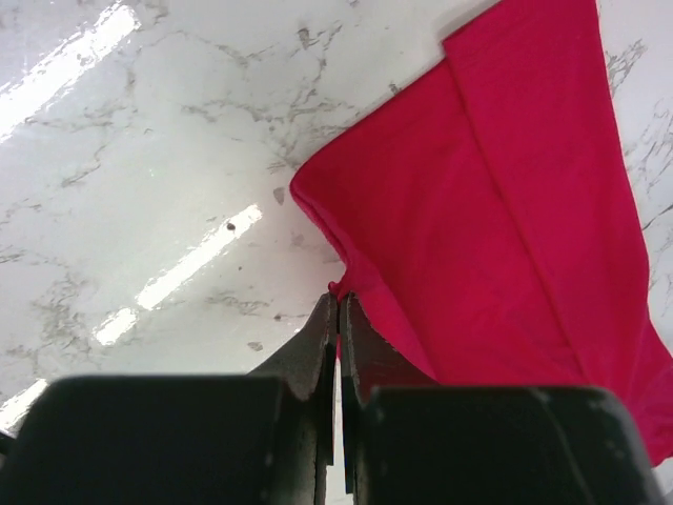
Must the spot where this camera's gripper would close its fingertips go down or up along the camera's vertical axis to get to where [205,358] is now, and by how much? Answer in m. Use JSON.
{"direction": "down", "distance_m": 0.049}

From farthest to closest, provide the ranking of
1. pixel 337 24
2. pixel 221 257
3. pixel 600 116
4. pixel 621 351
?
pixel 621 351, pixel 600 116, pixel 221 257, pixel 337 24

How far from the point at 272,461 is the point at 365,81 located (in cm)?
23.0

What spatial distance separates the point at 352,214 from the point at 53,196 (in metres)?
0.161

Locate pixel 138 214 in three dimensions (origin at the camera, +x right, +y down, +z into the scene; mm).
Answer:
(-110, -22, 221)

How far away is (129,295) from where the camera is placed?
0.236m

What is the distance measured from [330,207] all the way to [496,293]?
16.2 centimetres

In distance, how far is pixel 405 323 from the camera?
0.995 feet

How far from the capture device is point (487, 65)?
252 millimetres

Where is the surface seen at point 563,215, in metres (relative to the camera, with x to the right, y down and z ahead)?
(0.173, -0.030, 0.320)

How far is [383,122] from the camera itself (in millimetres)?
245

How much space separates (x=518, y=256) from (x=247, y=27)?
24.8 cm

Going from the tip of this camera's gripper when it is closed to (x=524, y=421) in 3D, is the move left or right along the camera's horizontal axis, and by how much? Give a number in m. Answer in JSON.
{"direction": "right", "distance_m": 0.016}

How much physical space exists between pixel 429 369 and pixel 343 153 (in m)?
0.188

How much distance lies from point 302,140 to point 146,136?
0.081 metres

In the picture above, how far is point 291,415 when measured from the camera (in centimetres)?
4.4

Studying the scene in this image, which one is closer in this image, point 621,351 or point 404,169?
point 404,169

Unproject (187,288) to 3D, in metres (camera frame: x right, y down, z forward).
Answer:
(-0.093, 0.021, 0.246)

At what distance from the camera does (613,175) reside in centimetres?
32.1

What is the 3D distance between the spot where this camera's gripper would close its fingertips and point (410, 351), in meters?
0.176

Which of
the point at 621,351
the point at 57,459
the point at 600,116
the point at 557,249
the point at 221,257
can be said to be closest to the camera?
the point at 57,459

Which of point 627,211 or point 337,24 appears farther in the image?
point 627,211

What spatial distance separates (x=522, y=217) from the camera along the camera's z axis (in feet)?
1.009

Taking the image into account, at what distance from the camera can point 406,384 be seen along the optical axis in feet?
0.250

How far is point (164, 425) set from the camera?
3.2 centimetres

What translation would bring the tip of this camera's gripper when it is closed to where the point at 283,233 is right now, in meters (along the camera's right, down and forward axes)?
(-0.034, -0.031, 0.104)

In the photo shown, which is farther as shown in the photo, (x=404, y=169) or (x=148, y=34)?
(x=404, y=169)
